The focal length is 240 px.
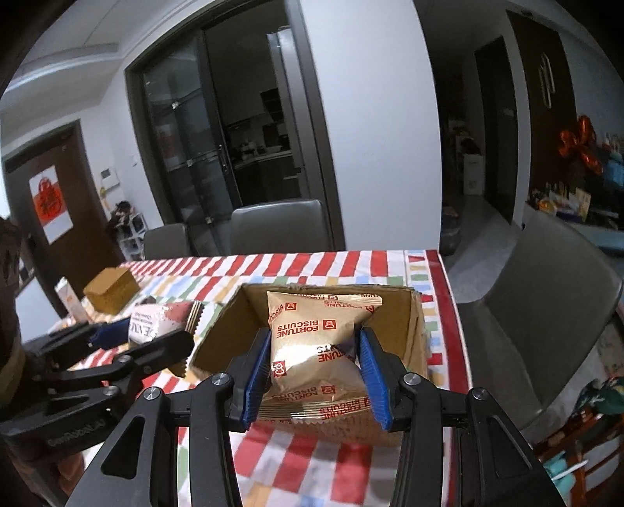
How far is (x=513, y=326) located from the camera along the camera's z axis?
51.4 centimetres

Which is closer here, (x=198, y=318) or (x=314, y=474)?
(x=198, y=318)

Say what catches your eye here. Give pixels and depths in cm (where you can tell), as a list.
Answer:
- woven gold box (111,291): 57.1 cm
- carton (70,300)

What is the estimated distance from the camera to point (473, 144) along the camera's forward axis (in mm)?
2486

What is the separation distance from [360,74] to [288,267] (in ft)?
3.41

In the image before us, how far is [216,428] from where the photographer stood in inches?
2.10

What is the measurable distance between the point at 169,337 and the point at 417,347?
212 mm

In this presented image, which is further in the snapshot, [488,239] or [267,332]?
[488,239]

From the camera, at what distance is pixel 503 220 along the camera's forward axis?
2.05 meters

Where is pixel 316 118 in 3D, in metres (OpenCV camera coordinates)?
(0.005, -0.793, 1.091)

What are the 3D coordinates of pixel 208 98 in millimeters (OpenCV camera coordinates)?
(-715, -1140, 1188)

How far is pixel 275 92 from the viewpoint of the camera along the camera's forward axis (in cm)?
275.4

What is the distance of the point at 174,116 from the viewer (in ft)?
4.33

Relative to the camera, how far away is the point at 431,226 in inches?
50.42

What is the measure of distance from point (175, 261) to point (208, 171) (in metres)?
1.04

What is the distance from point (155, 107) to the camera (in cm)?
128.2

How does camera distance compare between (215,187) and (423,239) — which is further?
(215,187)

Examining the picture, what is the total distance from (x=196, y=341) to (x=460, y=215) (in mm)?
2747
